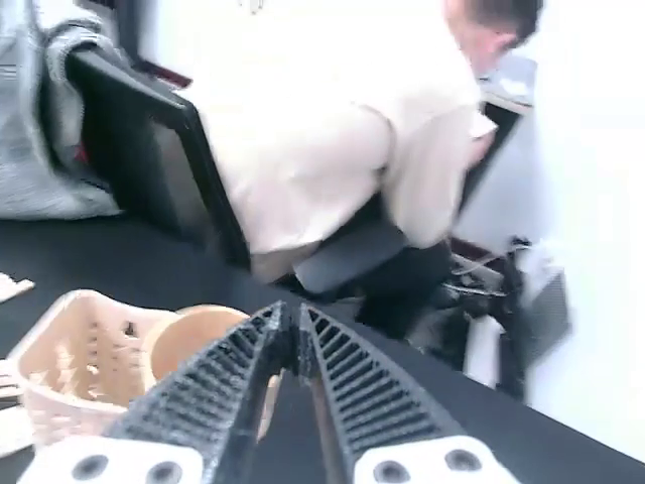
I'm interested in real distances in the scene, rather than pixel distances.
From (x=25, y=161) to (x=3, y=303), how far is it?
0.15 m

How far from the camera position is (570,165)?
120.1cm

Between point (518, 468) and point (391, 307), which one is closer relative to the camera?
point (518, 468)

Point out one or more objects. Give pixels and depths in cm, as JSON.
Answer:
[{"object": "basket", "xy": [71, 353], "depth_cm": 31.5}]

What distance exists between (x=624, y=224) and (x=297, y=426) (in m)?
0.78

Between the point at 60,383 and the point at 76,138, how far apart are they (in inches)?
12.81

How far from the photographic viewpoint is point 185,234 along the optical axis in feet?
1.91

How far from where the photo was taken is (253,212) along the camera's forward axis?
0.62 meters

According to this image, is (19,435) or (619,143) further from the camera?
(619,143)

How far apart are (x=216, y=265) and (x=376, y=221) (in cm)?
33.6

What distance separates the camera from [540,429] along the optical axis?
49.7 cm

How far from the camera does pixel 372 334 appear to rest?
532mm

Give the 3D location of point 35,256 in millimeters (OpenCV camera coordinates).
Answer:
(-324, 15, 497)

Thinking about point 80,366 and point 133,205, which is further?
point 133,205

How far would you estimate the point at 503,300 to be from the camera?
4.654 ft

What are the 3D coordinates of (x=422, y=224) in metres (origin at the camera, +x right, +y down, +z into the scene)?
(0.153, -0.031, 0.774)

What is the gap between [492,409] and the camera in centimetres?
49.8

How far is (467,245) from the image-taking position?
1.74 metres
